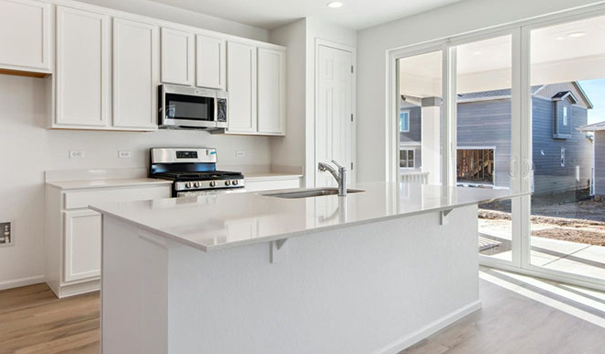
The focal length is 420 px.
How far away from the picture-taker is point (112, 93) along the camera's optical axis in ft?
11.3

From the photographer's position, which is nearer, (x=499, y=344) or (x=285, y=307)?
(x=285, y=307)

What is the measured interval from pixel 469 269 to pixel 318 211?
5.40 feet

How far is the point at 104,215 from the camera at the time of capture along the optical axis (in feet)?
6.54

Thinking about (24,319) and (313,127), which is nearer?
(24,319)

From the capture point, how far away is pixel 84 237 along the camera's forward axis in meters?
3.17

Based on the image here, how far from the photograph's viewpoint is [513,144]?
392cm

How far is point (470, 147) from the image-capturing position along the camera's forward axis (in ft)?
13.9

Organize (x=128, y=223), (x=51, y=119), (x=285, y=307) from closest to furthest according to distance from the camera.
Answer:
1. (x=128, y=223)
2. (x=285, y=307)
3. (x=51, y=119)

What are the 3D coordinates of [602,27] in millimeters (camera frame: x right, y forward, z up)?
(2409, 3413, 1212)

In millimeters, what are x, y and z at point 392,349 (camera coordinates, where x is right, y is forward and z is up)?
(483, 2364, -930)

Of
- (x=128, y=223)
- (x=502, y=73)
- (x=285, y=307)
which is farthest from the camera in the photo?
(x=502, y=73)

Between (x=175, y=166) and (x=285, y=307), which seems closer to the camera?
(x=285, y=307)

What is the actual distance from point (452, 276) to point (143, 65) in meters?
2.98

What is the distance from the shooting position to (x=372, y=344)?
89.1 inches

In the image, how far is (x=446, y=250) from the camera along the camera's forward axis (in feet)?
9.03

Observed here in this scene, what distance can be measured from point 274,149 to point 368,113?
1186 mm

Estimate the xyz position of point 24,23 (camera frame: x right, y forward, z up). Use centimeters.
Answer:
(-206, 298, 114)

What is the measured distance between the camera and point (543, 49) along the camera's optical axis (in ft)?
12.3

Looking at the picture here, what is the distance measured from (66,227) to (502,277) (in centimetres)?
359

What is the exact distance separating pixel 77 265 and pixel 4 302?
546mm

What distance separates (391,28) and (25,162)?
12.6ft

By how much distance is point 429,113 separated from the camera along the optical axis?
4584 millimetres
